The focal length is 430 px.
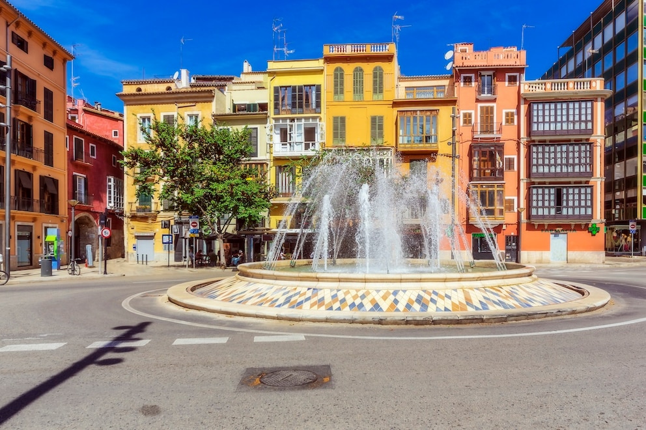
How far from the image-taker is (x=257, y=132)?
3919 centimetres

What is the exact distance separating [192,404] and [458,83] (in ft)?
126

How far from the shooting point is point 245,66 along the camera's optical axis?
162ft

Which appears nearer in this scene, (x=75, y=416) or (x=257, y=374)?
(x=75, y=416)

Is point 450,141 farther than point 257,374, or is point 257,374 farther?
point 450,141

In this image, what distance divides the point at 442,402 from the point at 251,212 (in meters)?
22.2

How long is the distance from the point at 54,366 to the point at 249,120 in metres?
34.9

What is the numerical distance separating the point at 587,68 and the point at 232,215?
48.8m

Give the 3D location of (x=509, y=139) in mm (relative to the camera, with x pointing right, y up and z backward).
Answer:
(16365, 6597, -37562)

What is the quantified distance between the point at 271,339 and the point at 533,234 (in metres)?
34.9

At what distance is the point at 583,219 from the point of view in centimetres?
3616

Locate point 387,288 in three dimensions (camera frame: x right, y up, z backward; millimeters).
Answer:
(1553, -1774, -10367)

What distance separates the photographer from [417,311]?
373 inches

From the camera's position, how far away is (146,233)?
3916 cm

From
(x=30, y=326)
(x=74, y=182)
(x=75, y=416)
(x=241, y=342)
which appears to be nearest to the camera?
(x=75, y=416)

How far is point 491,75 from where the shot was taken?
3781cm

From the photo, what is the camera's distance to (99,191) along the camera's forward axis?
41719 millimetres

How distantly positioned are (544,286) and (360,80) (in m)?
30.2

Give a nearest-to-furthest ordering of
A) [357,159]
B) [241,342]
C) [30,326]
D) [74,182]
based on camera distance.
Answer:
[241,342]
[30,326]
[357,159]
[74,182]

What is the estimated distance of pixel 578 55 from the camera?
54281 mm

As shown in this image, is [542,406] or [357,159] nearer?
[542,406]

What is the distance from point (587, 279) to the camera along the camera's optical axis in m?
19.9

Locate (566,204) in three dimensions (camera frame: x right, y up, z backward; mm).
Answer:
(20911, 921, -36719)
